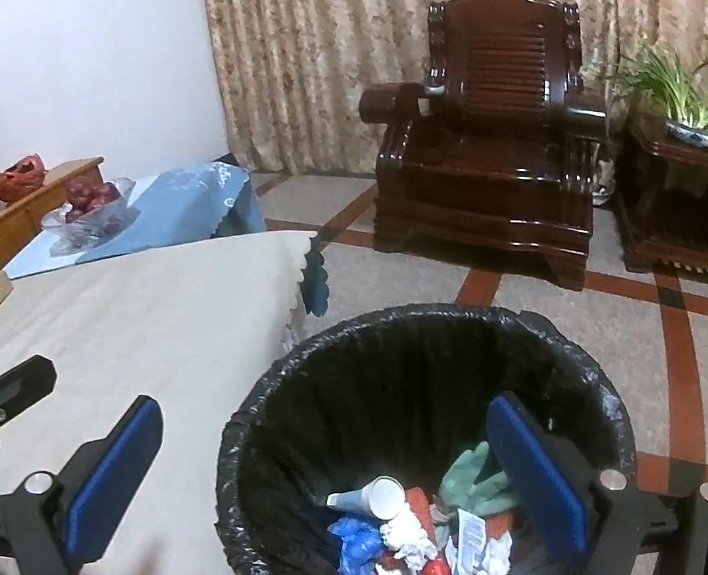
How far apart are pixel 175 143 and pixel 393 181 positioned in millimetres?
1581

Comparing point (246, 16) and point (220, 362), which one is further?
point (246, 16)

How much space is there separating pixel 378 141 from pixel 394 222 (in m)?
0.972

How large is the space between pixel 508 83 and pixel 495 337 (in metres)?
1.543

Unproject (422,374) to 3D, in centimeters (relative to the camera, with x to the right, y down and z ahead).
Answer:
(7.4, 9.3, 42.5)

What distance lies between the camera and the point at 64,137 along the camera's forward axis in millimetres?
1538

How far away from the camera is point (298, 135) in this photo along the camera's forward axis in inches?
94.36

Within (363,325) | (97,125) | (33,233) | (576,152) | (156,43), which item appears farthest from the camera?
(156,43)

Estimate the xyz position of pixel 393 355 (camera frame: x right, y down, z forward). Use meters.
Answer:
(0.041, 0.071, 0.417)

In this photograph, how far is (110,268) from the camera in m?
0.672

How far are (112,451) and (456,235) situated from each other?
134.8 centimetres

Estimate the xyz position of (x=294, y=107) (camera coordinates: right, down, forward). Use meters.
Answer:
(-0.353, -1.104, 2.289)

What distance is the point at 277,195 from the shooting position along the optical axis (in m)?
2.258

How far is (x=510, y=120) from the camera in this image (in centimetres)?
154.2

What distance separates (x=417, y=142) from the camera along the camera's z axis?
1.409m

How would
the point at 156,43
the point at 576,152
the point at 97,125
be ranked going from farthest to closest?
1. the point at 156,43
2. the point at 97,125
3. the point at 576,152

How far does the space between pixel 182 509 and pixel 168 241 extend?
61.1 centimetres

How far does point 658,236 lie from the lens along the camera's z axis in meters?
1.176

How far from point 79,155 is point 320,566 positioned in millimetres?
2141

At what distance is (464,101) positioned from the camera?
1.601m

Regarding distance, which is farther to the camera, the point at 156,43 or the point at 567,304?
the point at 156,43

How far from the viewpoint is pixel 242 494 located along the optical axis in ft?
0.894

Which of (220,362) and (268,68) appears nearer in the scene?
(220,362)
